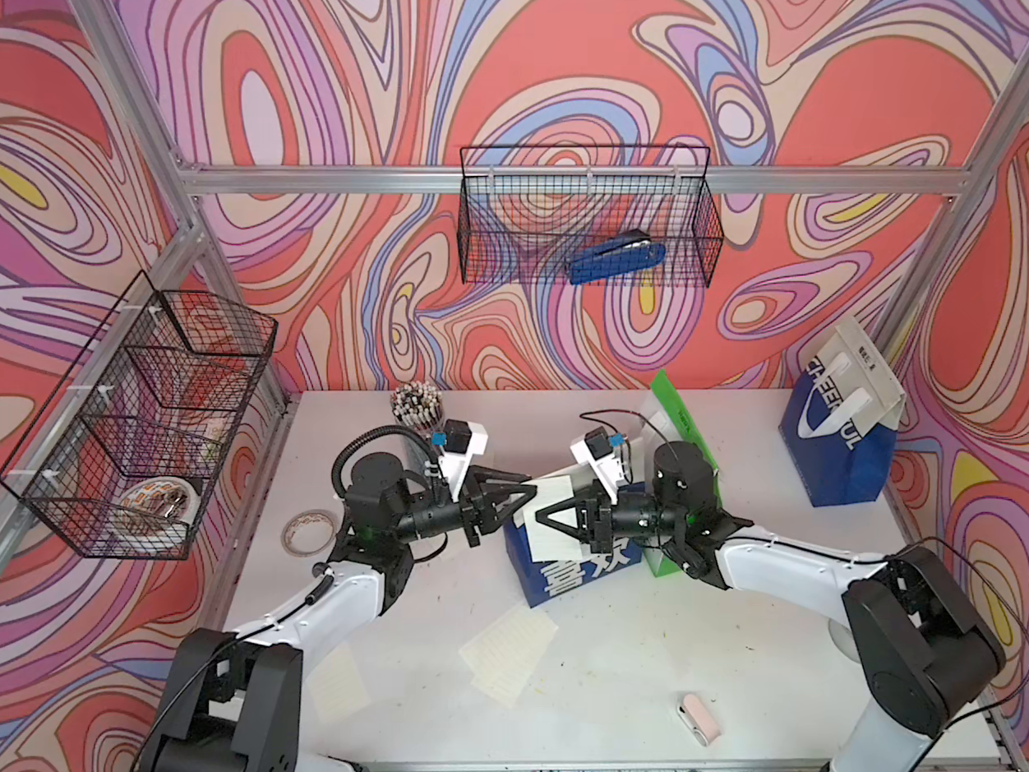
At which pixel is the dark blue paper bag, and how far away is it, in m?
(832, 454), 0.958 m
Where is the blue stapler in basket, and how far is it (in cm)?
(634, 250), 90.5 cm
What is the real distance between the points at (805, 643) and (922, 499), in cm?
37.3
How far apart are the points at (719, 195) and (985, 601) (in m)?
0.74
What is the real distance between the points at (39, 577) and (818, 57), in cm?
116.3
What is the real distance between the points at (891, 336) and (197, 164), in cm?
120.2
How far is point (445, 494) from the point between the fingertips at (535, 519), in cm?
13.2
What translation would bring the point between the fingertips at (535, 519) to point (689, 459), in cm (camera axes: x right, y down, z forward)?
18.0, -7.9, -9.6
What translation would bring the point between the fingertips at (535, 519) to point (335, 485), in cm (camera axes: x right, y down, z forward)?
-20.7, -5.3, -16.4
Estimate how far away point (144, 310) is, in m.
0.80
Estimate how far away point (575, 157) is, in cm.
91.6
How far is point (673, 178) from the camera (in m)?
0.89
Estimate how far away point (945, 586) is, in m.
0.50
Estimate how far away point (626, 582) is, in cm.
94.0
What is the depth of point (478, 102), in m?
0.85
